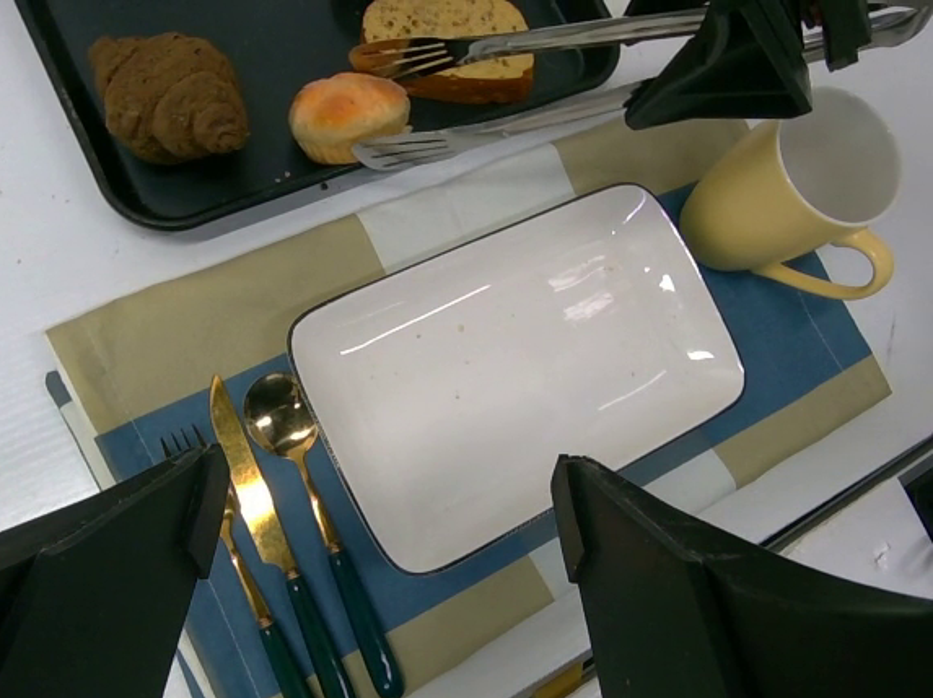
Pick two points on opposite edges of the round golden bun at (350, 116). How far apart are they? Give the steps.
Real size ≈ 6.7 cm
Edges: (293, 134), (408, 99)
Size in the image = √((408 − 293)² + (134 − 99)²) = 120 px
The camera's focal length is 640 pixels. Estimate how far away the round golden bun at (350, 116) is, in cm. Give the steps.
Distance = focal length × real size ÷ size in the image = 640 × 6.7 ÷ 120 = 35.7 cm
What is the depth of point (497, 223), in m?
0.390
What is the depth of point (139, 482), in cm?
12.1
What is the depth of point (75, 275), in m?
0.342
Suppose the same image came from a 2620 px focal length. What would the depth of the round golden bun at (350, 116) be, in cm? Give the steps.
Distance = focal length × real size ÷ size in the image = 2620 × 6.7 ÷ 120 = 146.3 cm
